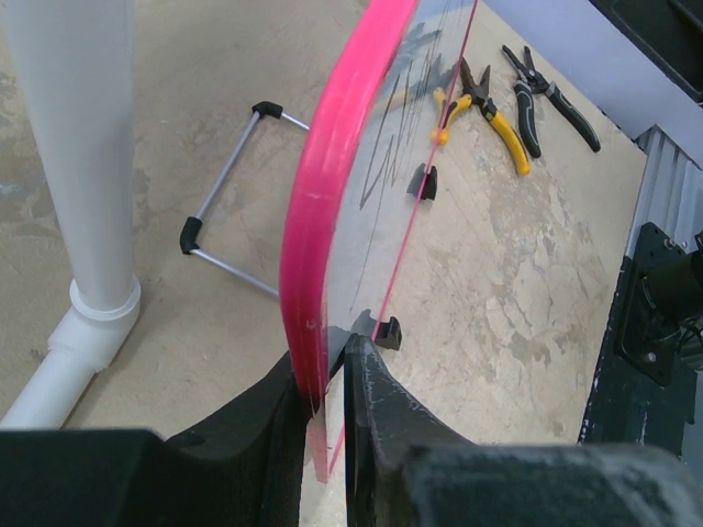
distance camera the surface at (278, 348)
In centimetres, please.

33.0 centimetres

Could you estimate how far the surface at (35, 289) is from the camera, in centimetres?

28.1 centimetres

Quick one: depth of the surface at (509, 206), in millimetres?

485 millimetres

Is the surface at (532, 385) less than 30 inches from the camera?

Yes

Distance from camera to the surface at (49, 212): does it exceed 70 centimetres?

No

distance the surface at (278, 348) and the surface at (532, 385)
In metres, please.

0.232 metres

